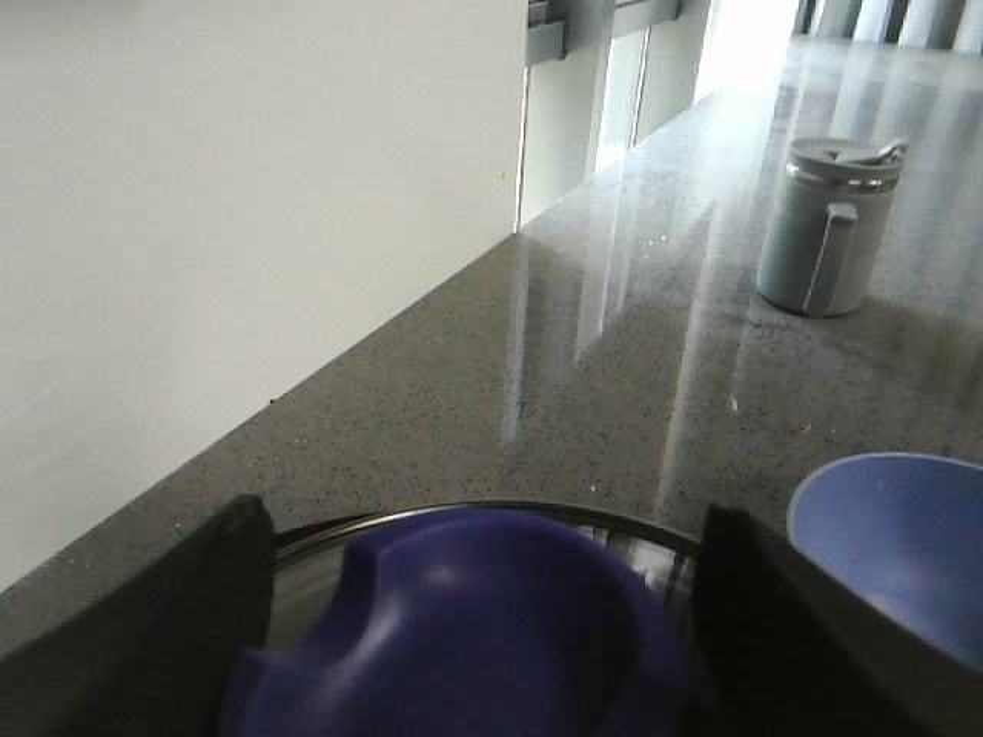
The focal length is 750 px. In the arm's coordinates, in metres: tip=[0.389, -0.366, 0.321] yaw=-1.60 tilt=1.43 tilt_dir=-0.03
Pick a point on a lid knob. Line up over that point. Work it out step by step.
Lid knob: at (463, 630)
Going straight down, the gripper lands at: (489, 557)
Error right in the picture ~ -0.004 m
Error up in the picture ~ -0.010 m
Picture right, in the arm's axes = (cos(yaw), sin(yaw)) = (cos(-1.60), sin(-1.60)) = (-0.029, -1.000)
Picture up, in the arm's axes = (-sin(yaw), cos(yaw)) = (1.000, -0.029)
Move = error right * picture right + error up * picture up = -0.004 * (-0.029, -1.000) + (-0.010) * (1.000, -0.029) = (-0.010, 0.004) m
Goal = tip + move = (0.389, -0.366) + (-0.010, 0.004) = (0.379, -0.362) m
Length of the move = sqrt((-0.010)**2 + 0.004**2) = 0.011 m
Lined up already (within 0.02 m)? 0.011 < 0.02, so yes
